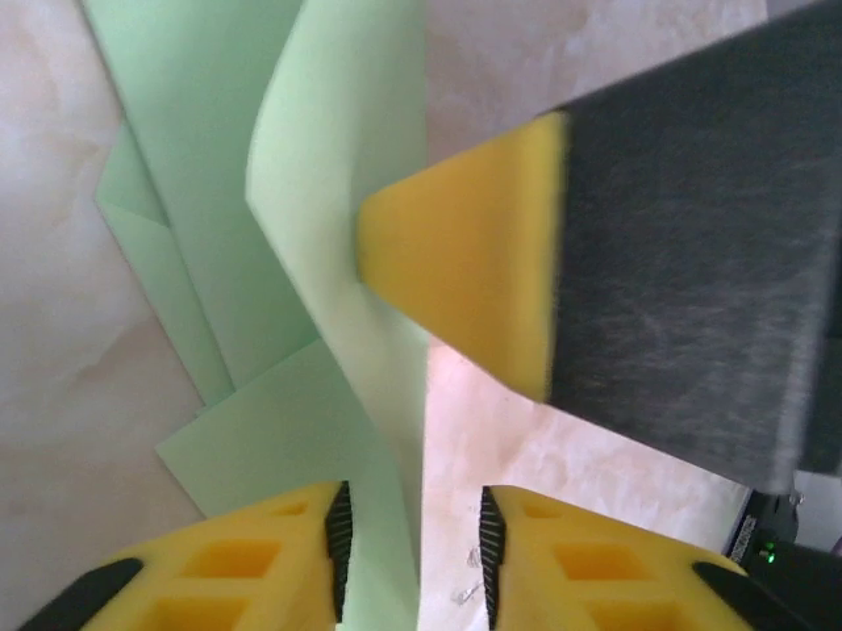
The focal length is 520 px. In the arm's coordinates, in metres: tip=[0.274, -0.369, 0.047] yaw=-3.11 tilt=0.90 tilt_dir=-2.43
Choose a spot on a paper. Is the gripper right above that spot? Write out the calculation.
Paper: pixel (294, 430)
Spot straight below the gripper: (321, 478)
Offset right in the picture ≈ -0.007 m
Offset up in the picture ≈ 0.011 m
Picture right, in the arm's axes = (cos(yaw), sin(yaw)) = (cos(-3.11), sin(-3.11)) = (-1.000, -0.032)
Picture up, in the arm's axes = (-sin(yaw), cos(yaw)) = (0.032, -1.000)
Move = offset right × picture right + offset up × picture up = -0.007 × (-1.000, -0.032) + 0.011 × (0.032, -1.000) = (0.007, -0.011) m
Target = tip + move = (0.274, -0.369) + (0.007, -0.011) = (0.281, -0.380) m
Length of the move = √(0.007² + (-0.011)²) = 0.013 m
Lined up (within 0.02 m)? 0.013 < 0.02, so yes
